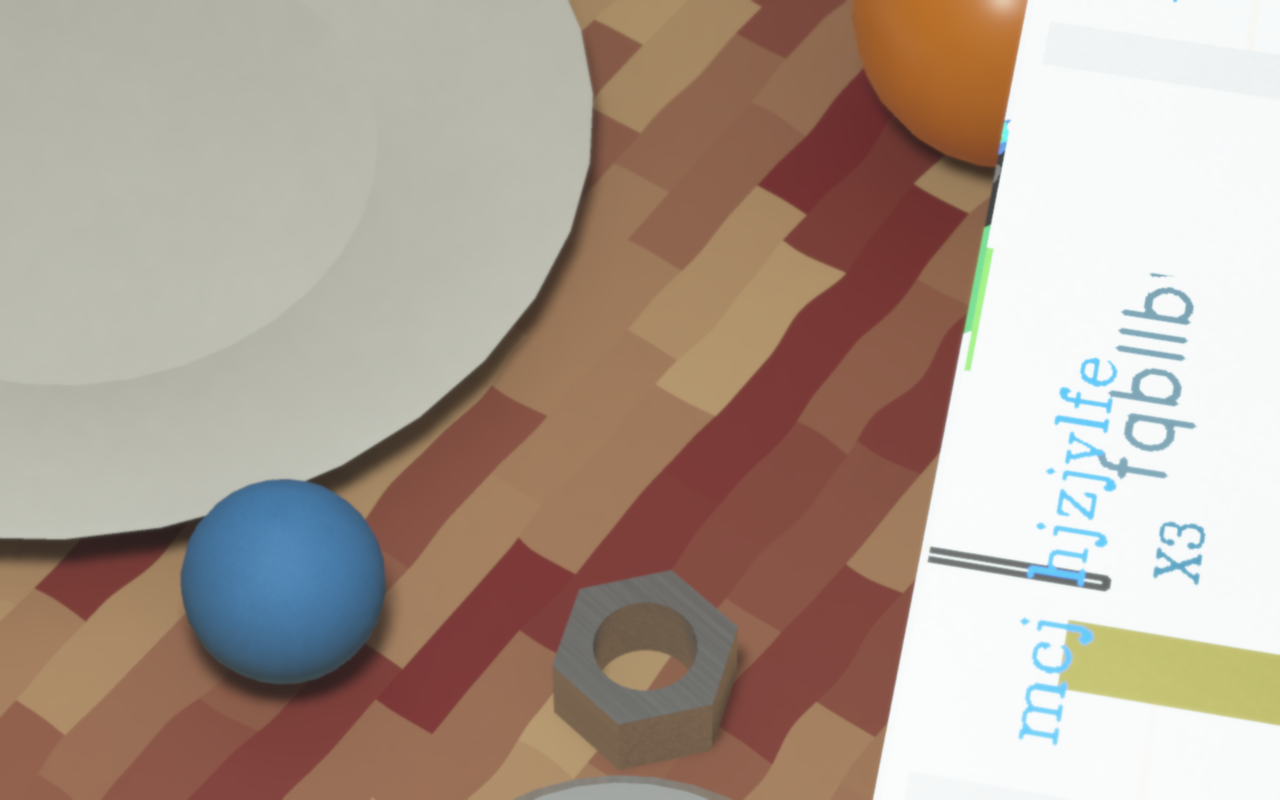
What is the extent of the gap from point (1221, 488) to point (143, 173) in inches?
17.67

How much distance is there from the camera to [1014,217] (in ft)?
1.42

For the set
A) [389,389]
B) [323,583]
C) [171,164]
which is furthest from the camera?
[171,164]

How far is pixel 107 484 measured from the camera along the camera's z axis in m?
0.76

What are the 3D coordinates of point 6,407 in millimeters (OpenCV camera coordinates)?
(-130, 2, 779)

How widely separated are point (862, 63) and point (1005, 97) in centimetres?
4.1

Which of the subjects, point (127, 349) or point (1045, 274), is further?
point (127, 349)

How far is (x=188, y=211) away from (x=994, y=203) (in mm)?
405

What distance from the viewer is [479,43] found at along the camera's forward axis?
2.733 ft

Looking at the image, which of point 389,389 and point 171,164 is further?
point 171,164

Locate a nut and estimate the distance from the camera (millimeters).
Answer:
(647,626), 745 millimeters

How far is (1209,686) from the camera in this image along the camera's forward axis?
1.296ft

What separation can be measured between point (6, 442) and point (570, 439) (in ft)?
0.38

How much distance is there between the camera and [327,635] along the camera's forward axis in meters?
0.72

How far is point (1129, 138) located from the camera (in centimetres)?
44.0

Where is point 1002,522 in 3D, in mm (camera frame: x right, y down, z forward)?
(39, 13, 408)

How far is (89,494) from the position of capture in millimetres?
758

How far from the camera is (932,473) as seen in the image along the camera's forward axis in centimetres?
77.7
